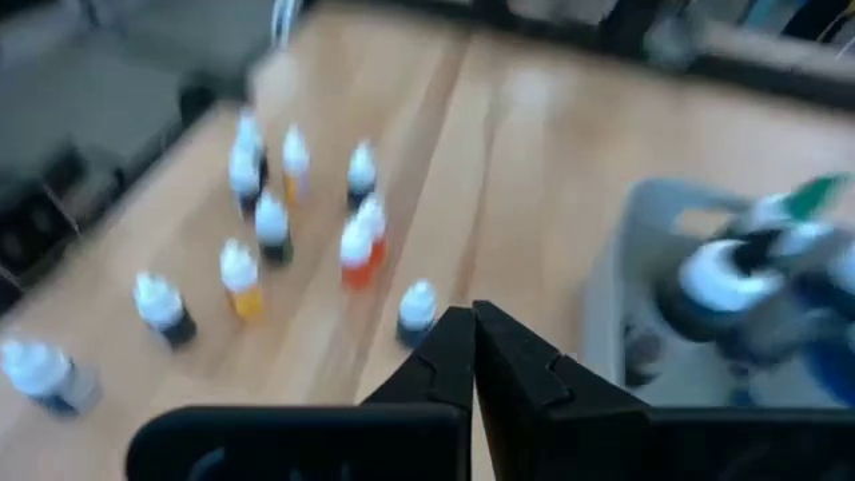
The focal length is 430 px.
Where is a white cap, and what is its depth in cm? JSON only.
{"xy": [417, 311], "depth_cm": 21.4}
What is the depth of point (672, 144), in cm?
40.5
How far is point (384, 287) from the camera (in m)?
0.261
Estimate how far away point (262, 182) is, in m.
0.299
